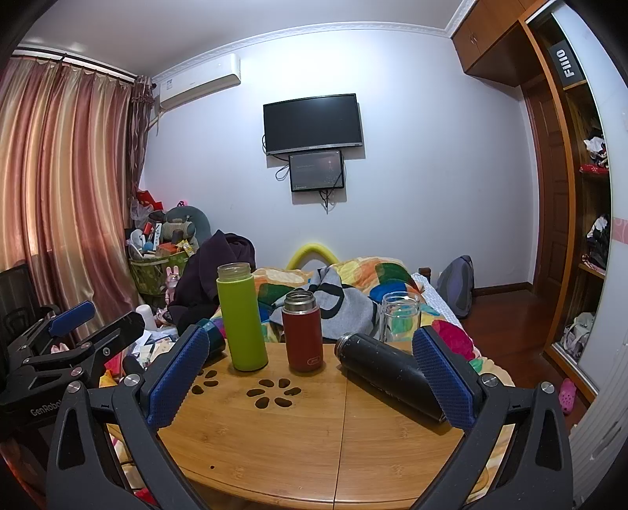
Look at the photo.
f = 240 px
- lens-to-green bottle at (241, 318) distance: 0.36m.
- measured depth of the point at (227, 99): 1.69m.
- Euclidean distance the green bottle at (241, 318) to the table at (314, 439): 0.21m.
